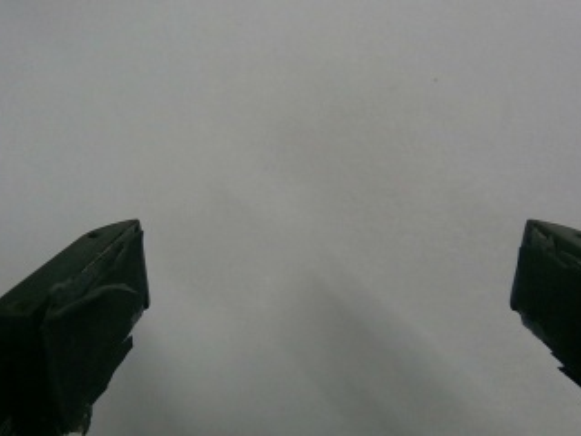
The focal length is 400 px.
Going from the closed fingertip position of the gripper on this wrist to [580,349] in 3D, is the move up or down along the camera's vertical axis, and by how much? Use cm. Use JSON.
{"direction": "down", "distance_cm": 1.8}

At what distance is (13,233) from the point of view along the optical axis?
161mm

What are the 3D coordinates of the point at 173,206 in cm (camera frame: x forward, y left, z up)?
(16.5, 4.9, 0.5)

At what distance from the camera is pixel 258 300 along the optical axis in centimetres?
14.9

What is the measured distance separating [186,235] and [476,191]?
0.401ft

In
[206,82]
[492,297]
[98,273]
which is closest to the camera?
[98,273]

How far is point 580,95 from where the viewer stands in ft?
0.608

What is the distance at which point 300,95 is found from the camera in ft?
0.615

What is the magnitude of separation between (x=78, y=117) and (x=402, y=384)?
18.0 cm

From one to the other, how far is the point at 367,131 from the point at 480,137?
0.166 ft

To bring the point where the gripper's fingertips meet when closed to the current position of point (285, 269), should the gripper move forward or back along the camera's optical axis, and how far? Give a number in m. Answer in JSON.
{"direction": "forward", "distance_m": 0.041}

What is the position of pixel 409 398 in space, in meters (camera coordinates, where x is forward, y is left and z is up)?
(0.135, -0.041, -0.062)

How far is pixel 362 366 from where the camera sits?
14.0 centimetres

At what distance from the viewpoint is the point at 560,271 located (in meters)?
0.075

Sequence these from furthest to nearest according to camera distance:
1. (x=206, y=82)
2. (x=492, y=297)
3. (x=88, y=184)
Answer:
(x=206, y=82) > (x=88, y=184) > (x=492, y=297)

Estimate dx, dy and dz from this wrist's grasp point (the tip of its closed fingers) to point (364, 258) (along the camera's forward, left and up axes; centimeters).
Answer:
(4.3, -2.0, -1.0)

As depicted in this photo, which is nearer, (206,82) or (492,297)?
(492,297)

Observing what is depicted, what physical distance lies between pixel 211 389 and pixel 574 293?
11.3cm

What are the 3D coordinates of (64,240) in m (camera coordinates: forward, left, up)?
(0.160, 0.092, -0.009)

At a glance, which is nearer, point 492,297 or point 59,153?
point 492,297

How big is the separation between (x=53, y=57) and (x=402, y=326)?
209 millimetres

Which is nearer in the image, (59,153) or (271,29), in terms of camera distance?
(59,153)

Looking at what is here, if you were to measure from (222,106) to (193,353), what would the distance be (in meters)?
0.110

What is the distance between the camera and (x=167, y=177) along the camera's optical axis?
171mm

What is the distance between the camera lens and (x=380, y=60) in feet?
0.640

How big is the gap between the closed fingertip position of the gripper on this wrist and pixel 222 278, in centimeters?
5.6

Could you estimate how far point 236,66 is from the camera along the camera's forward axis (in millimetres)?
195
